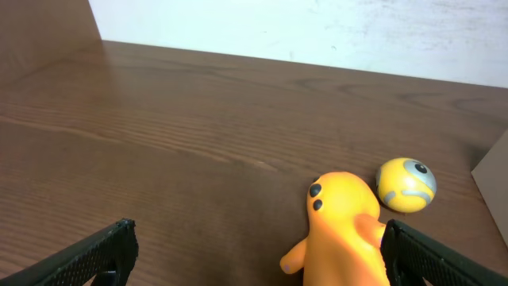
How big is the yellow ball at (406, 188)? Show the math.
True span: about 5.6 cm
Edges: (406, 158), (406, 212)
Apparent span = 212 - 158 = 54 px
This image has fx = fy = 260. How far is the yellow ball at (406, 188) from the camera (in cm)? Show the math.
Distance from the camera = focal length * true span / apparent span = 260 * 5.6 / 54 = 27.0 cm
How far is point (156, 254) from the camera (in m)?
0.240
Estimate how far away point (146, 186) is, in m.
0.302
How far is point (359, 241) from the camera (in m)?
0.185
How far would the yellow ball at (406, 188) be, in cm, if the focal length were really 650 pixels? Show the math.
Distance from the camera = focal length * true span / apparent span = 650 * 5.6 / 54 = 67.4 cm
